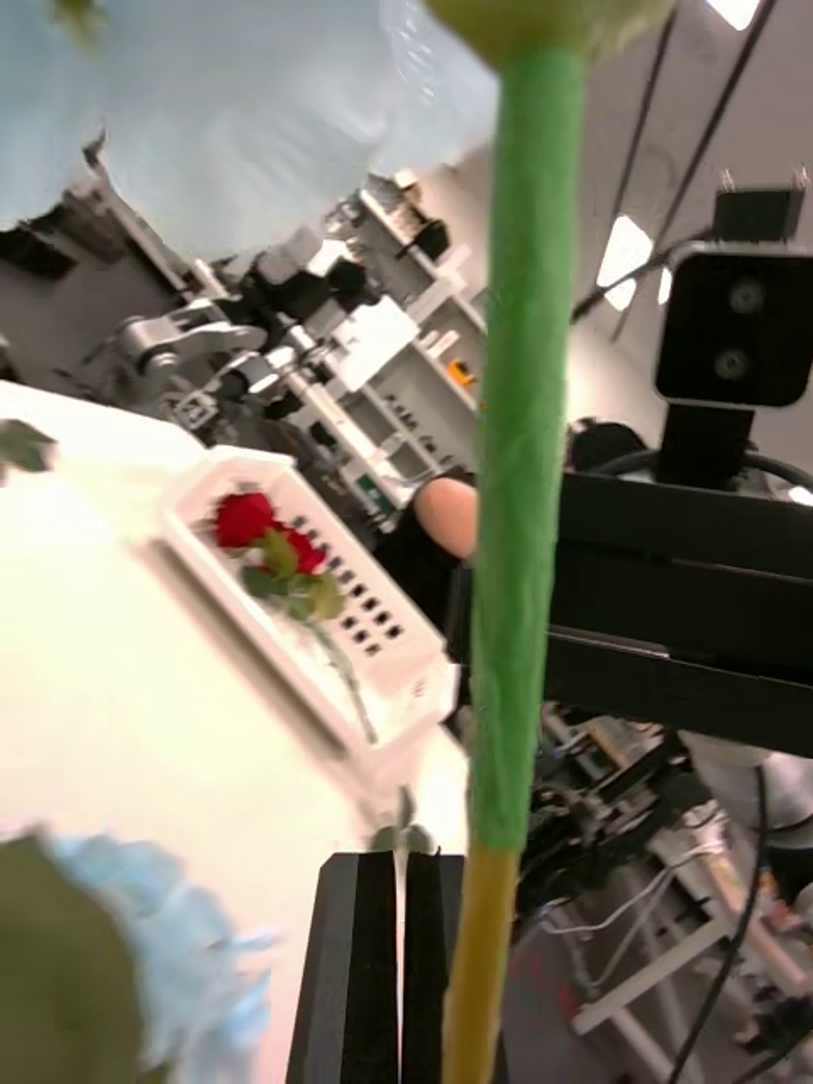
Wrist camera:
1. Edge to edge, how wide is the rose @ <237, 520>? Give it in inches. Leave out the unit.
2.9
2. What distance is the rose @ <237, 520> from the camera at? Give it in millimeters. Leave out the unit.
774
